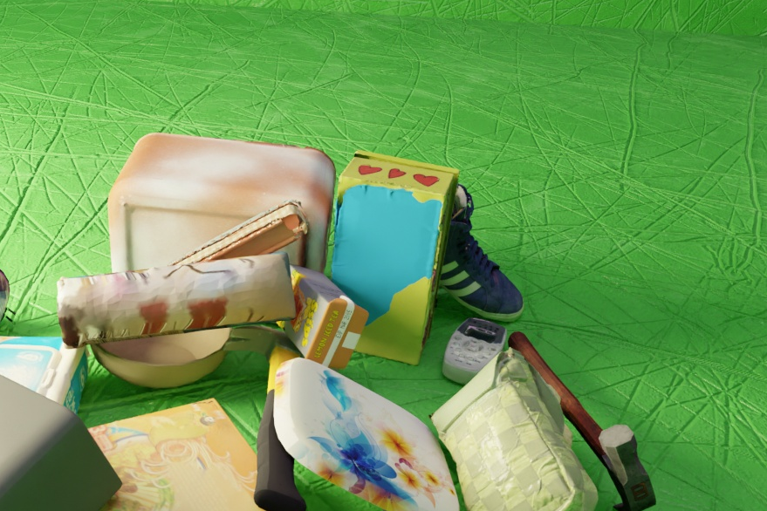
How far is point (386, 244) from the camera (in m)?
0.86
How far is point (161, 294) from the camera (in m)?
0.76
